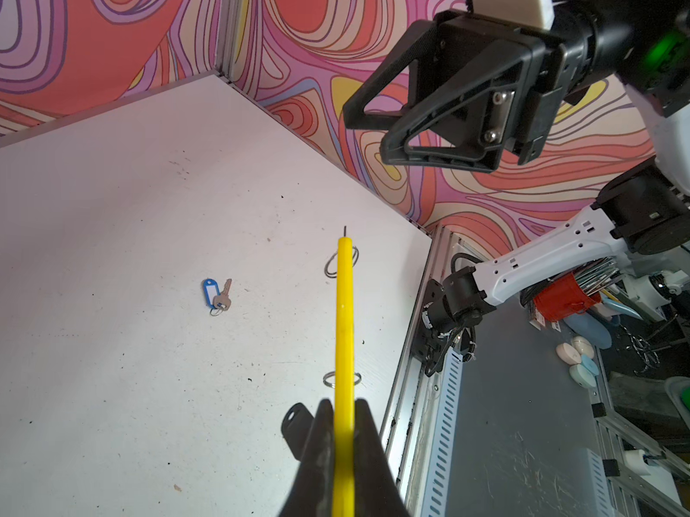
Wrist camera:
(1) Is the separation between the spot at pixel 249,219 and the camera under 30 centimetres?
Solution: no
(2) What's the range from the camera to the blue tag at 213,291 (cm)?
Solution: 45.4 centimetres
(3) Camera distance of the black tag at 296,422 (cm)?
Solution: 40.0 centimetres
